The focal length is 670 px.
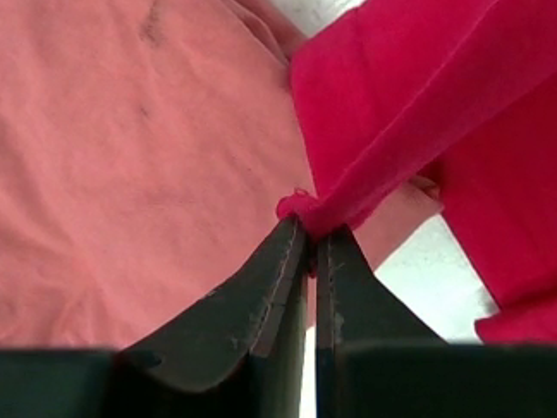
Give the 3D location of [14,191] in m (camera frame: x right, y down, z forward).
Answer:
(-0.099, -0.007, 0.263)

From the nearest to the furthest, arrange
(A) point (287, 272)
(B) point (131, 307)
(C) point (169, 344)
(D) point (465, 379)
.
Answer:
1. (D) point (465, 379)
2. (C) point (169, 344)
3. (A) point (287, 272)
4. (B) point (131, 307)

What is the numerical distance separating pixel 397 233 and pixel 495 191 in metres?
0.037

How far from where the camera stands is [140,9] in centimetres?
19.9

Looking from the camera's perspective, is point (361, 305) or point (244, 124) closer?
point (361, 305)

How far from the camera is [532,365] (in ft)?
0.112

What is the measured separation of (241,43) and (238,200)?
0.049 meters

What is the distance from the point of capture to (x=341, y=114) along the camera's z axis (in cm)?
20.1

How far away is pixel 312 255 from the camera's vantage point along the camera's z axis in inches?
5.46

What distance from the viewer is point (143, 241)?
0.234 metres

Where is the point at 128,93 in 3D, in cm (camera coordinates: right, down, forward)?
(-4.7, -3.6, 21.3)

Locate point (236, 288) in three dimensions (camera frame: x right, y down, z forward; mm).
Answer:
(-6, 12, 103)

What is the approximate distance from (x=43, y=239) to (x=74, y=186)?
0.165 feet

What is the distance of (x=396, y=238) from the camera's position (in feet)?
0.725

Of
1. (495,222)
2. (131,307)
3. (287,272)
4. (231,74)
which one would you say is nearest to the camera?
(287,272)

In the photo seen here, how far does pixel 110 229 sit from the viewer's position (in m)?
0.242

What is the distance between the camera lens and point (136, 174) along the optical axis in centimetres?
22.5

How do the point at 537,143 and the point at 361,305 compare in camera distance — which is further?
the point at 537,143

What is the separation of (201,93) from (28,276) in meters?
0.132

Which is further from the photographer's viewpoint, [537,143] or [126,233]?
[126,233]

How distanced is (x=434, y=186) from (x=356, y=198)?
91 millimetres

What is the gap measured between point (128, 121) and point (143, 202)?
1.09 inches

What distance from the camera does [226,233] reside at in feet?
0.718
